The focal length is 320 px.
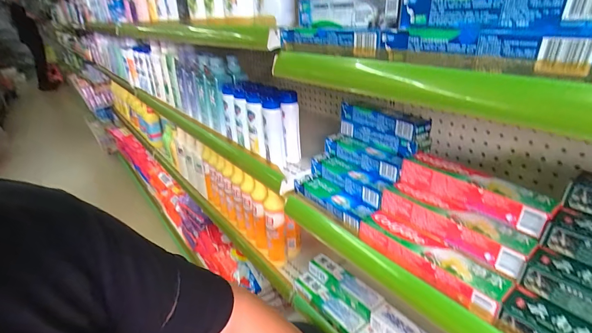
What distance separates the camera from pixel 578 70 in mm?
243

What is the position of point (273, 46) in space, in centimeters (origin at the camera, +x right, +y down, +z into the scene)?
(-3.8, -20.1, 52.9)

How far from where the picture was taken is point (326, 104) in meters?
0.98

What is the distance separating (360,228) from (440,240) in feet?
0.38

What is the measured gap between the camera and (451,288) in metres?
0.40

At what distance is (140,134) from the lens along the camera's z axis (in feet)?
5.99

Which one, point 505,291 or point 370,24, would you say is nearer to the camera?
point 505,291

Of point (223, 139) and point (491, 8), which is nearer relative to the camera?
point (491, 8)

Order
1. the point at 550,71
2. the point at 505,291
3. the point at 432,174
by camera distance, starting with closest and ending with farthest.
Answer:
the point at 550,71 → the point at 505,291 → the point at 432,174

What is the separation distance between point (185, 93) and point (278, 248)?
55.3 centimetres

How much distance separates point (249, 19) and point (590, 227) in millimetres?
576

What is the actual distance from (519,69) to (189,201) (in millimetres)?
1455

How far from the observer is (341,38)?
42.2 centimetres

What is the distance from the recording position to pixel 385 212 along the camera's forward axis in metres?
0.52

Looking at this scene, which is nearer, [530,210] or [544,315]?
[544,315]

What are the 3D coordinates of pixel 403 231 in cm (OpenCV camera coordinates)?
(16.2, 9.9, 47.7)

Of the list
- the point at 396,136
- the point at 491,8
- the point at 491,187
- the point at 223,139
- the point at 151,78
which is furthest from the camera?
the point at 151,78

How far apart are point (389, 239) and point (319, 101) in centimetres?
62.0

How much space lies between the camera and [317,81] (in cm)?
45.5

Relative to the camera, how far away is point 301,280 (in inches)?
30.10

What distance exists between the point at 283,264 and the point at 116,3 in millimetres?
1320

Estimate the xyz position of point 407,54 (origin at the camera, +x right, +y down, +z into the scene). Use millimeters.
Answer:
(124, -125, 353)

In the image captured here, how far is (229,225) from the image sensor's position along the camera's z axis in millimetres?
1051
